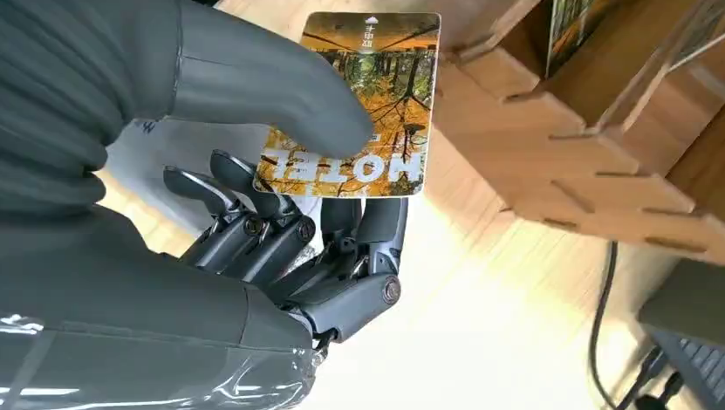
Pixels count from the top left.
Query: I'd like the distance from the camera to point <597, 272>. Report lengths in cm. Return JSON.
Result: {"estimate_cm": 31.1}
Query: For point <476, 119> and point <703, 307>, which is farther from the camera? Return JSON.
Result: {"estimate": "point <703, 307>"}
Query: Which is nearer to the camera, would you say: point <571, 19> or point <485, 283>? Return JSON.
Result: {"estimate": "point <571, 19>"}
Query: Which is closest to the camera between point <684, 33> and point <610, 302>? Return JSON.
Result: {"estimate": "point <684, 33>"}
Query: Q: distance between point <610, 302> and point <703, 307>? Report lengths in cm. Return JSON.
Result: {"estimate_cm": 6.0}
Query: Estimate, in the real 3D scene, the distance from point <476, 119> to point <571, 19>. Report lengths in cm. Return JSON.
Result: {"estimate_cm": 6.5}
